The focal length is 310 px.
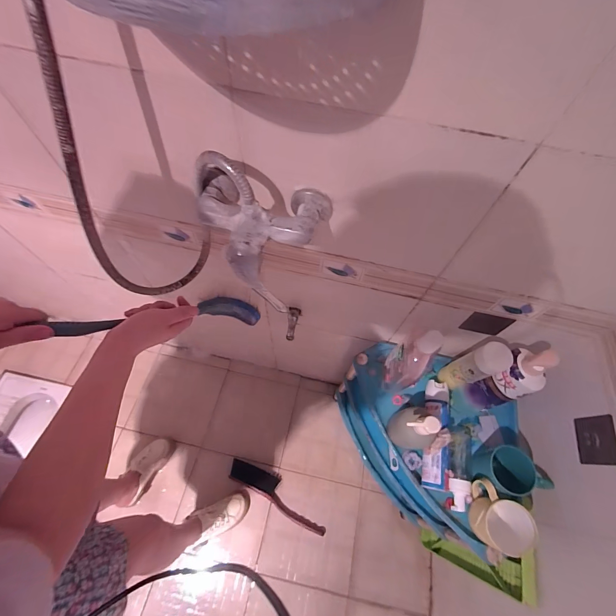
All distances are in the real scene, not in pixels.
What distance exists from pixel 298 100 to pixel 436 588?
141.1 centimetres

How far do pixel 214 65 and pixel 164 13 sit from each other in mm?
174

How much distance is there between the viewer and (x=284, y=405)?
1225mm

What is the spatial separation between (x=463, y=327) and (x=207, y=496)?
975 millimetres

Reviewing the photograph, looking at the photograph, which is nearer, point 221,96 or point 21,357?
point 221,96

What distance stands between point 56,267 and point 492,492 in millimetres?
1194

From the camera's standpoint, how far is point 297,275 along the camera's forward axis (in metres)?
0.636

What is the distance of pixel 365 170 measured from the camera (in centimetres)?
39.1

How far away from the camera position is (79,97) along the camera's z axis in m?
0.384

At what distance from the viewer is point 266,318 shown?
872 millimetres

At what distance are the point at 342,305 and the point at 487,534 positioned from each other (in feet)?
1.679

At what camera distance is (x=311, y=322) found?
2.721ft

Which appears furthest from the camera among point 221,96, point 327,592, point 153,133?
point 327,592

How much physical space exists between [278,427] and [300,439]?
0.094m

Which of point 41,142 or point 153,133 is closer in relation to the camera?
point 153,133

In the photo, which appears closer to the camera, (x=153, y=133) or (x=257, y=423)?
(x=153, y=133)

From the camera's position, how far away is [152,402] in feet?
4.026

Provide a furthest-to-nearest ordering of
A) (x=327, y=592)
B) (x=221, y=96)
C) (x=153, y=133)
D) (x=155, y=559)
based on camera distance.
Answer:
(x=327, y=592), (x=155, y=559), (x=153, y=133), (x=221, y=96)

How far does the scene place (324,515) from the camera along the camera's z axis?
1058 millimetres

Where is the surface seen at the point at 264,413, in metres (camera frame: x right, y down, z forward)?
(-0.171, 0.414, 1.208)

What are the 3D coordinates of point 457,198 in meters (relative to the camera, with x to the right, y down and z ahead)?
(0.188, -0.137, 0.387)

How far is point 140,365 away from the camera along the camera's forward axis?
124.3 centimetres

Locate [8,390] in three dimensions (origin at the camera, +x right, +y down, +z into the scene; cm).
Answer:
(-111.9, 30.9, 115.0)
